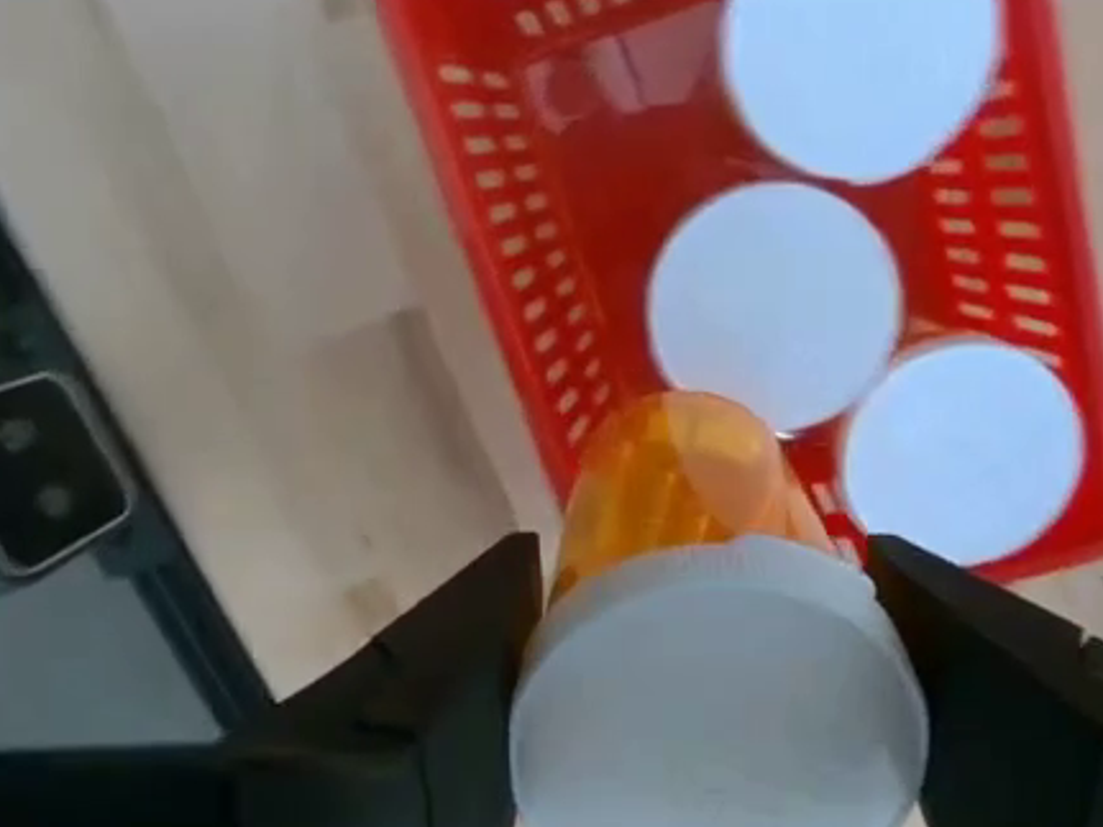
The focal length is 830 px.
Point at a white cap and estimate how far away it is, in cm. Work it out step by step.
Position in the image: (720, 720)
Edge pixels: (515, 709), (922, 709)
Span in the image = 922 - 515 = 407 px
Physical span ≈ 3.8 cm
Depth = focal length × physical span / span in the image = 830 × 3.8 / 407 = 7.7 cm
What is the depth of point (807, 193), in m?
0.14
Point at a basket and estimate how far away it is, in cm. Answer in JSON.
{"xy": [556, 52], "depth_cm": 19.4}
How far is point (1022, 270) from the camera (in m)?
0.17
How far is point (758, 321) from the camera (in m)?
0.15
